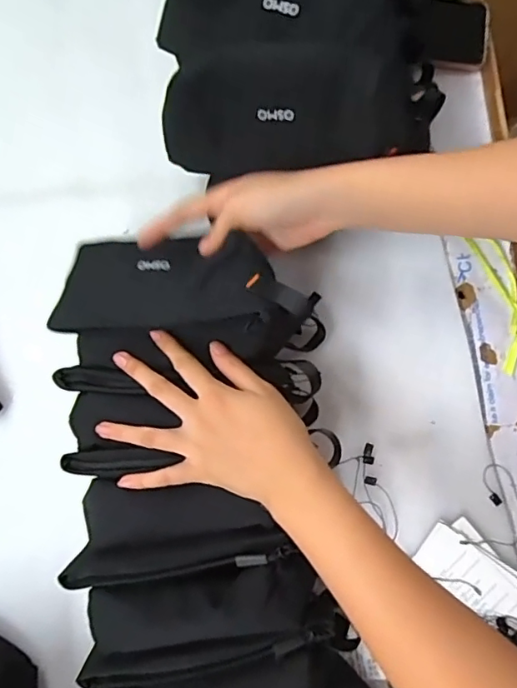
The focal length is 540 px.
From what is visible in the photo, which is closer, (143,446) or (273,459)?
(273,459)

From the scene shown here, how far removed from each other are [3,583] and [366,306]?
423 millimetres

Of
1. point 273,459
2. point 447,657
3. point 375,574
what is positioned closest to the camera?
point 447,657

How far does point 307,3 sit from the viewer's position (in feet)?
1.299

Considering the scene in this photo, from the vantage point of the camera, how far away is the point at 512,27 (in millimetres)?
948

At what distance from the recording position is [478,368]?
50.5 cm

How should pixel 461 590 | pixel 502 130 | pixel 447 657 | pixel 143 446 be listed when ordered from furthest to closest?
pixel 502 130
pixel 461 590
pixel 143 446
pixel 447 657

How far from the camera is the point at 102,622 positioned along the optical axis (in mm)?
405

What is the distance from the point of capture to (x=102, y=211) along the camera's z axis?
0.559 meters

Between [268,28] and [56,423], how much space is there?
0.393 meters

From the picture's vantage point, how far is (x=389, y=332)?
52.1 cm

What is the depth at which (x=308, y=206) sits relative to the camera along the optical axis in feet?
1.287

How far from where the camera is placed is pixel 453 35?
21.85 inches

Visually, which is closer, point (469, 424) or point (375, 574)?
point (375, 574)

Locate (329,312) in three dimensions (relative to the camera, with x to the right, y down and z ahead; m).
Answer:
(0.069, -0.030, 0.523)

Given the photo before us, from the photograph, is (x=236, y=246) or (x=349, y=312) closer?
(x=236, y=246)

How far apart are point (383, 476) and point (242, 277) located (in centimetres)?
22.6

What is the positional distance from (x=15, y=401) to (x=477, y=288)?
459 millimetres

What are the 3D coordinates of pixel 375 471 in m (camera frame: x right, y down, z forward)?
(0.106, 0.116, 0.488)

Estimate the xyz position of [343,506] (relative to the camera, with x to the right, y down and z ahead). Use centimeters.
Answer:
(5.3, 10.2, 33.8)

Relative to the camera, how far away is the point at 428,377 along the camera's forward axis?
1.663 ft

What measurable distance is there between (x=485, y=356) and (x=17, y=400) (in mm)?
449

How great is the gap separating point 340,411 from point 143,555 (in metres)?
0.211
